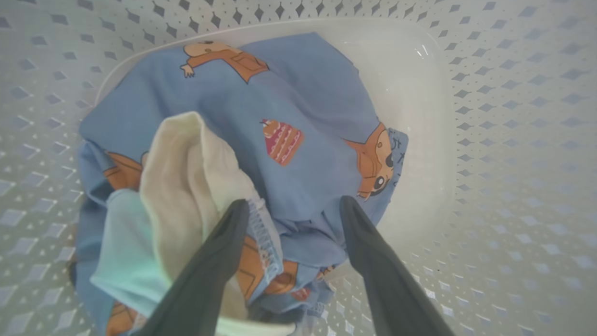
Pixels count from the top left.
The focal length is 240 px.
Depth to the surface at <551, 307>, please. Measure in cm. -> around 12.7 cm
Of the surface at <415, 198> and the surface at <263, 66>, which lies nearer to the camera? -> the surface at <263, 66>
How do the surface at <316, 235> and the surface at <376, 165> compare, which is closer to the camera? -> the surface at <316, 235>
